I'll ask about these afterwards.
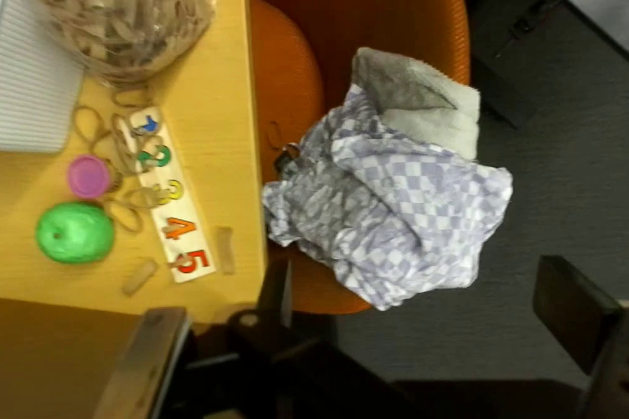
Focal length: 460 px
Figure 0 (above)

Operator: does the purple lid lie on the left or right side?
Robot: left
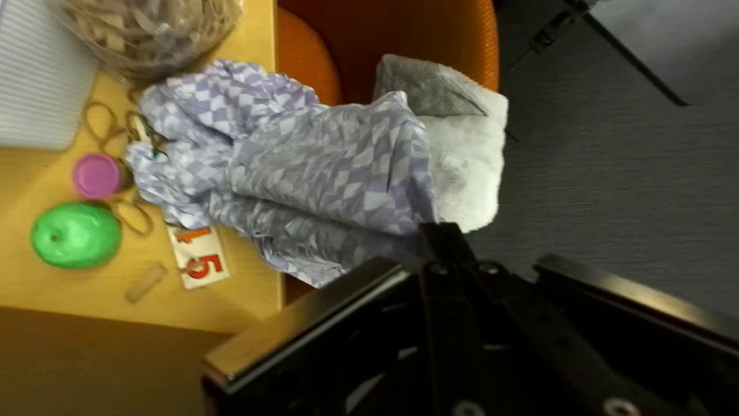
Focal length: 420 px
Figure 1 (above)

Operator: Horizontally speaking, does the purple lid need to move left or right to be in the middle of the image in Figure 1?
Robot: right
